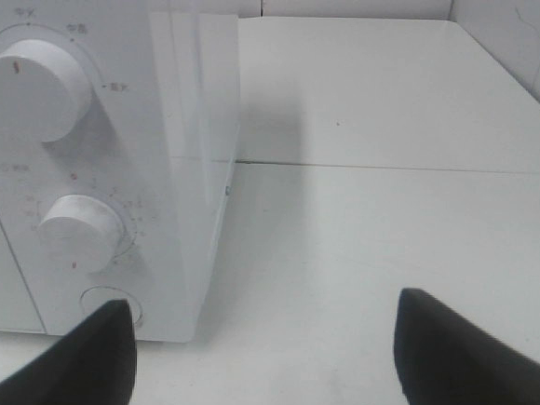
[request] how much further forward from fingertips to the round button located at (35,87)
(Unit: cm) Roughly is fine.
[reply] 8 centimeters
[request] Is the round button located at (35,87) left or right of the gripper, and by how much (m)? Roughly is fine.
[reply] 0.08 meters left
